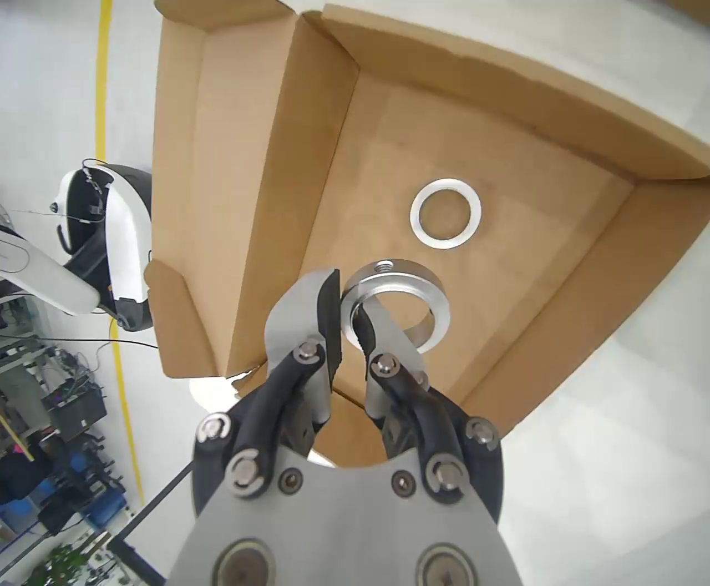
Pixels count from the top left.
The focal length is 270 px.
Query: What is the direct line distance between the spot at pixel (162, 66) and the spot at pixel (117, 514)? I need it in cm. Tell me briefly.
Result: roughly 573.7 centimetres
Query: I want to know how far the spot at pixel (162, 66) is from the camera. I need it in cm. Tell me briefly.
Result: 28.3 centimetres or so.
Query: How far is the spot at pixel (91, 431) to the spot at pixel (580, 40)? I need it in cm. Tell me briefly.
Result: Approximately 490.5 centimetres.
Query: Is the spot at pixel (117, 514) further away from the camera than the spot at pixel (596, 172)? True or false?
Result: true
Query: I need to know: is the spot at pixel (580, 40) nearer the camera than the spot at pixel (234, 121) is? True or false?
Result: true
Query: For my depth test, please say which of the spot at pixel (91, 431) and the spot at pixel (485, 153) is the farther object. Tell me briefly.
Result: The spot at pixel (91, 431) is farther.
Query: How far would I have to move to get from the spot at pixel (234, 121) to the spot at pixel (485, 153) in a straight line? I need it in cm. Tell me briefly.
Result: They're about 19.5 centimetres apart.
